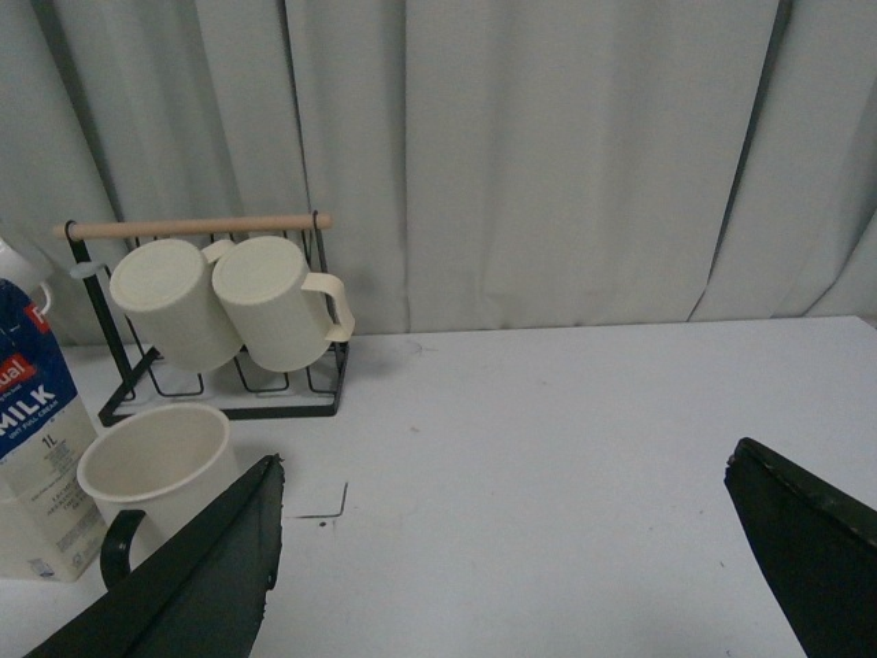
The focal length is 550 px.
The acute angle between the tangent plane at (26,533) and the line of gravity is 7°.
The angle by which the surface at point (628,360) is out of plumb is 90°.
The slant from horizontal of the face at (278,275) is 28°.
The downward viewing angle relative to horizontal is 30°.
